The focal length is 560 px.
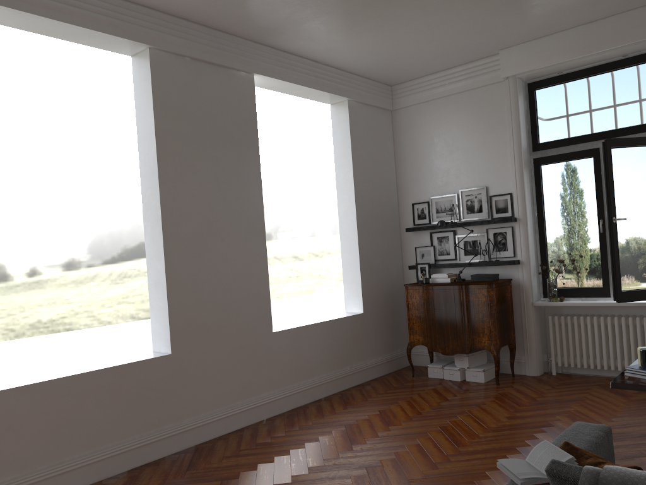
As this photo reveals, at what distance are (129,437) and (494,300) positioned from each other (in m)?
4.18

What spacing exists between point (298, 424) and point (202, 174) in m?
2.64

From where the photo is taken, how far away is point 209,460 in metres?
4.75

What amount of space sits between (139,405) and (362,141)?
4.39 m

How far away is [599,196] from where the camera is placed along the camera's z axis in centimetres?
653

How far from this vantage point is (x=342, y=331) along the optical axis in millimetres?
6912

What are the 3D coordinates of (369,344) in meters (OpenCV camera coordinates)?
(0.62, 1.18, 7.33)

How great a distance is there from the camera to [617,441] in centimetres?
451

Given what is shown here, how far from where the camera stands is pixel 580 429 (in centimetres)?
296

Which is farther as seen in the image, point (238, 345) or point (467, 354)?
point (467, 354)

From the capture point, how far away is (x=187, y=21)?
533 cm

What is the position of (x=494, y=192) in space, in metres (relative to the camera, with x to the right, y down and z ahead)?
(2.18, -0.78, 7.08)

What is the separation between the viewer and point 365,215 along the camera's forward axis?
741cm

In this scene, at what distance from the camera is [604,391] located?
596 centimetres

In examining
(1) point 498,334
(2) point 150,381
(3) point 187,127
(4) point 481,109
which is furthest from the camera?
(4) point 481,109

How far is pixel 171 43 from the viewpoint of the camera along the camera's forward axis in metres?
5.19

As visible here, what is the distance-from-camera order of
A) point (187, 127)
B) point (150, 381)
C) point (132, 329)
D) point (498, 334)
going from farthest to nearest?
point (132, 329), point (498, 334), point (187, 127), point (150, 381)

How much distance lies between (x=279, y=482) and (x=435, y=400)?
2.48m

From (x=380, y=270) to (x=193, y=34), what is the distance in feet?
12.5

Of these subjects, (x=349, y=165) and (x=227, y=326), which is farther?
(x=349, y=165)

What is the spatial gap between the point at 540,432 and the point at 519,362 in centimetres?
220

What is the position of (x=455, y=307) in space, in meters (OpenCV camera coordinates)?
(1.60, 0.63, 6.75)

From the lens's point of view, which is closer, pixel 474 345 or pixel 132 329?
pixel 474 345
